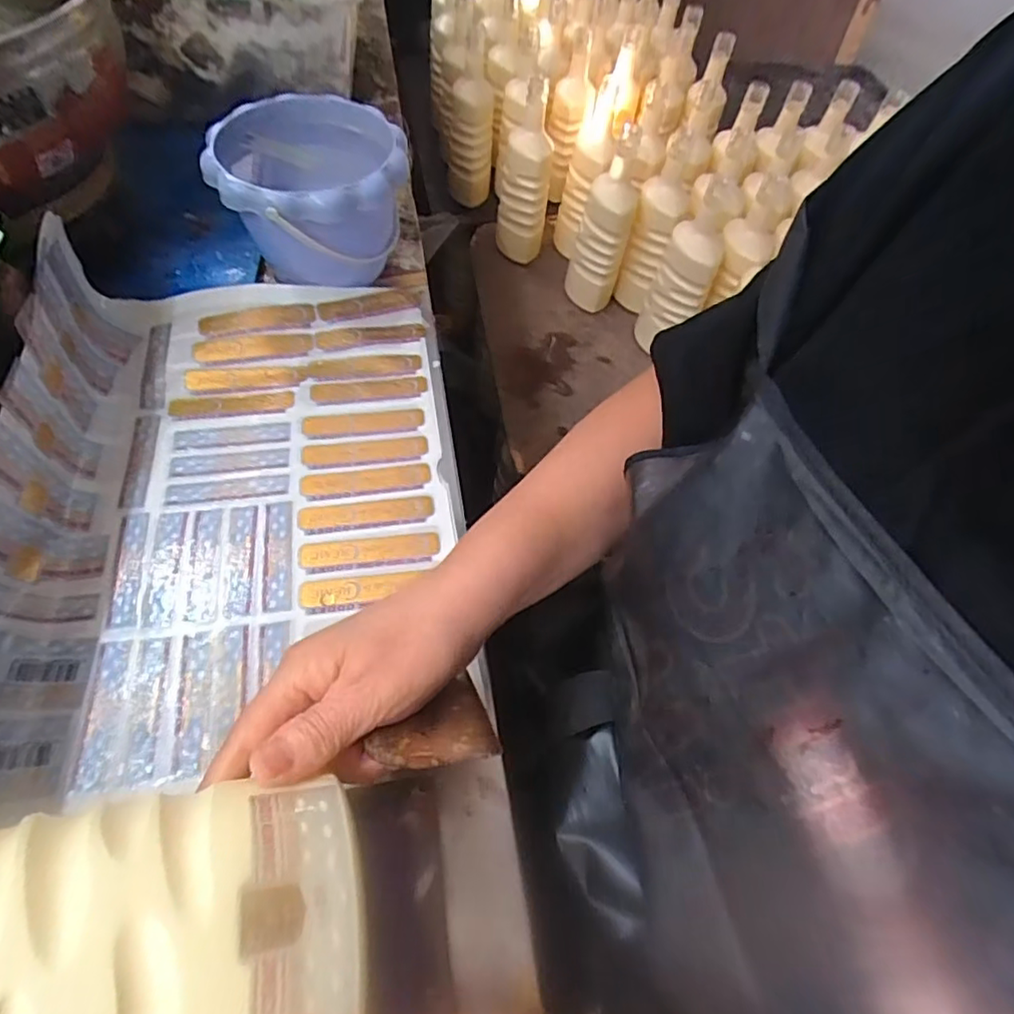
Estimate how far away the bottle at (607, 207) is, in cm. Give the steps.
Endpoints: (635, 125), (582, 309)
True size ≈ 27.9 cm
Size in the image = √((635 - 582)² + (309 - 125)²) = 191 px
Focal length ≈ 610 px
Distance = focal length · true size / size in the image = 610 · 27.9 / 191 = 89.1 cm
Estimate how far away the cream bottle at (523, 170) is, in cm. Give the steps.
Endpoints: (535, 76), (516, 263)
True size ≈ 29.0 cm
Size in the image = √((535 - 516)² + (263 - 76)²) = 188 px
Distance = focal length · true size / size in the image = 610 · 29.0 / 188 = 94.1 cm
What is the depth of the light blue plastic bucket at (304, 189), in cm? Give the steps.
Endpoints: (201, 173), (410, 173)
True size ≈ 18.0 cm
Size in the image = 410 - 201 = 209 px
Distance = focal length · true size / size in the image = 610 · 18.0 / 209 = 52.5 cm
